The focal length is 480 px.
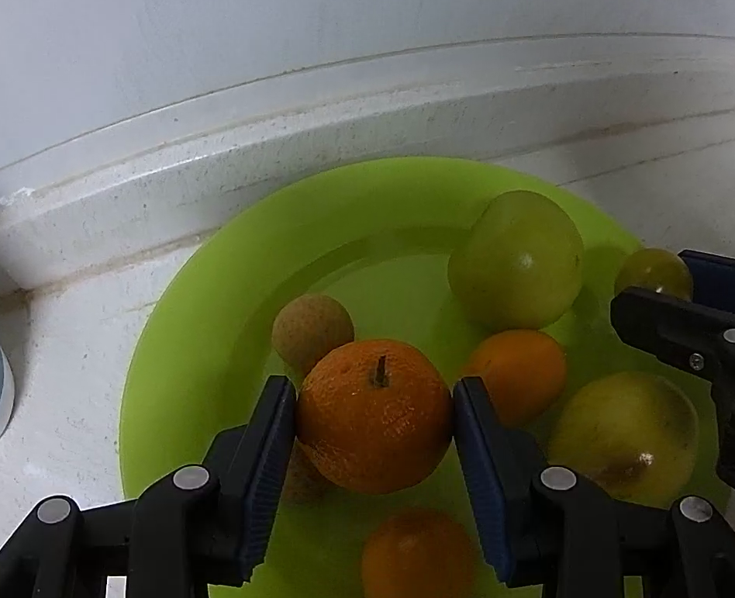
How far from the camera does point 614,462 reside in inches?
4.24

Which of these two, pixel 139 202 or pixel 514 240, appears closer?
pixel 514 240

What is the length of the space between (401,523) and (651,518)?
68mm

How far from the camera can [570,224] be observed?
153 millimetres

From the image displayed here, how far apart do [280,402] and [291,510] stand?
0.059m

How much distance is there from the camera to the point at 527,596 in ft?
0.407

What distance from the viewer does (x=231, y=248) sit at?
0.181m

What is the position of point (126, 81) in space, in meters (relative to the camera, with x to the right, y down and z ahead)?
(-0.092, -0.081, 0.150)

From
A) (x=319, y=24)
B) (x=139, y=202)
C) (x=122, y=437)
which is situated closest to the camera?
(x=122, y=437)

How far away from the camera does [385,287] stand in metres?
0.188

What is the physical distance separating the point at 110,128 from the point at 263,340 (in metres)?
0.106

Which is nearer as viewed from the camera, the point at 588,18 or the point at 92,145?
the point at 92,145

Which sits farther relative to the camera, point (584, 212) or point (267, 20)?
point (584, 212)

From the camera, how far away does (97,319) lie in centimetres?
18.7

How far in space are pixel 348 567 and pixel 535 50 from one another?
236 mm

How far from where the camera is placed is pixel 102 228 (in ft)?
0.602

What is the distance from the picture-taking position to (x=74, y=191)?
0.168 metres

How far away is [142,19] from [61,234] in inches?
3.91

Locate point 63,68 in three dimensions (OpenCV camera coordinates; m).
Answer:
(-0.113, -0.082, 0.133)

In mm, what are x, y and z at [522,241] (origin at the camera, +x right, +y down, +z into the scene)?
(49, -18, 146)

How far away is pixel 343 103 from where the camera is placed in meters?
0.190

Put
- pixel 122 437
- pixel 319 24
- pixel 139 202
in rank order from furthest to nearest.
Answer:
pixel 139 202
pixel 319 24
pixel 122 437

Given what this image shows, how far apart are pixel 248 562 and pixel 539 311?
0.118 m
